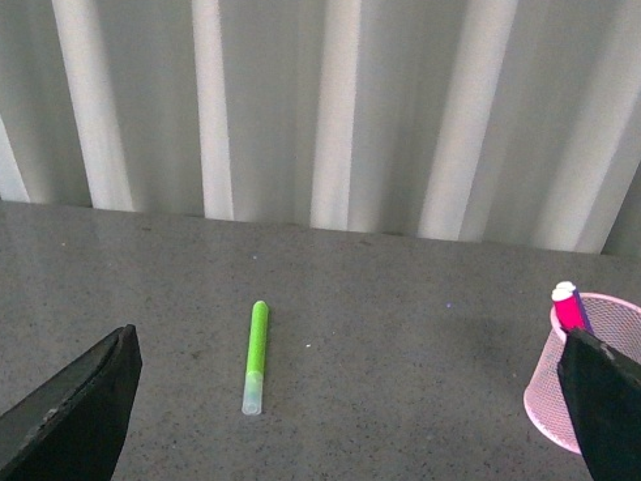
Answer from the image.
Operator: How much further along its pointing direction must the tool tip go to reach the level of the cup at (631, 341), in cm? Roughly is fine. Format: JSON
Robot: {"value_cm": 24}
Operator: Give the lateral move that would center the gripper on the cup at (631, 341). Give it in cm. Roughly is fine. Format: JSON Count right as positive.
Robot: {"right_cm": 26}
